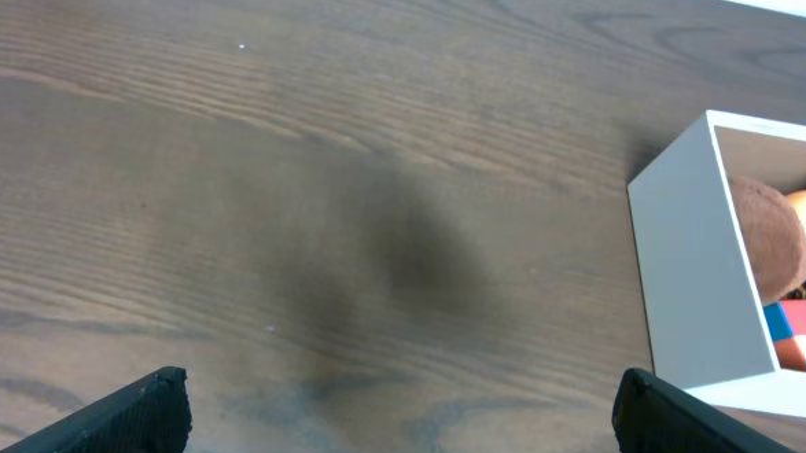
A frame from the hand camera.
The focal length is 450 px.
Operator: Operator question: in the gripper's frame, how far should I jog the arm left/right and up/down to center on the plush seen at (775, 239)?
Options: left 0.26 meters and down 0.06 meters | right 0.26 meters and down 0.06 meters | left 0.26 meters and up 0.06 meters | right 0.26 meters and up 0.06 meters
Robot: right 0.26 meters and down 0.06 meters
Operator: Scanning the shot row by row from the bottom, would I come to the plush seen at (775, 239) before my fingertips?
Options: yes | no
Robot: no
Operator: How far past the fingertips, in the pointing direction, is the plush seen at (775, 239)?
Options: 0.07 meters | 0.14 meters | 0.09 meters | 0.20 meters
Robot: 0.20 meters
